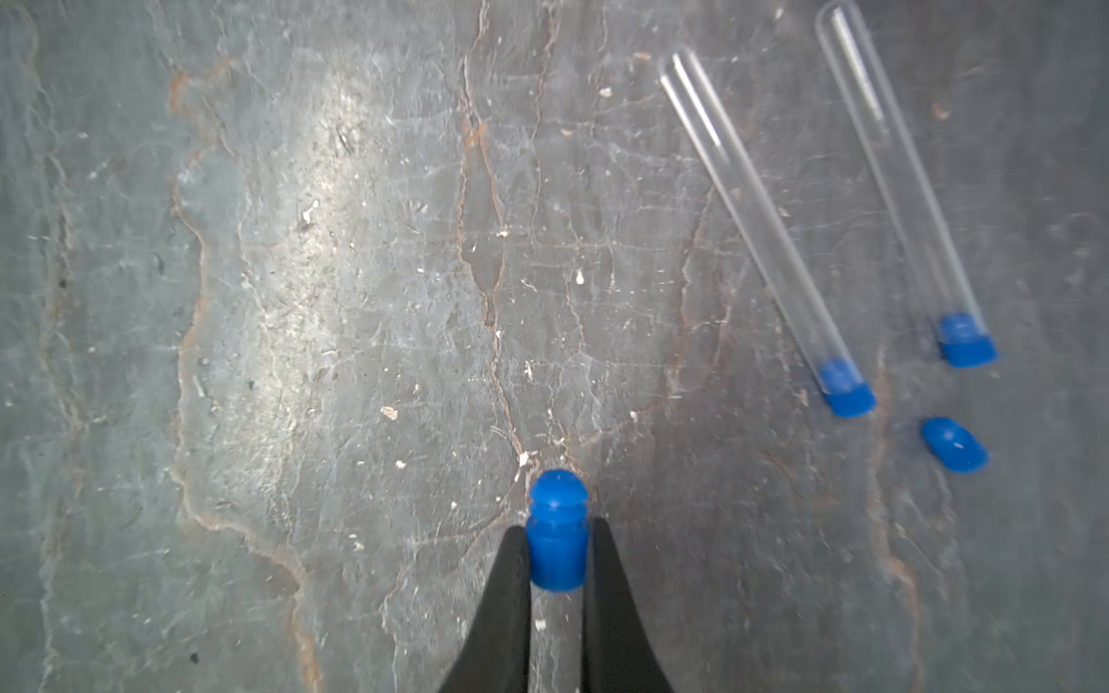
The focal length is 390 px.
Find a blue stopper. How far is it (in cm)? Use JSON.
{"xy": [559, 533], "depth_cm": 9.2}
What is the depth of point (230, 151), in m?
0.139
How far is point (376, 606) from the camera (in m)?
0.150
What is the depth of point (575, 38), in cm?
15.7
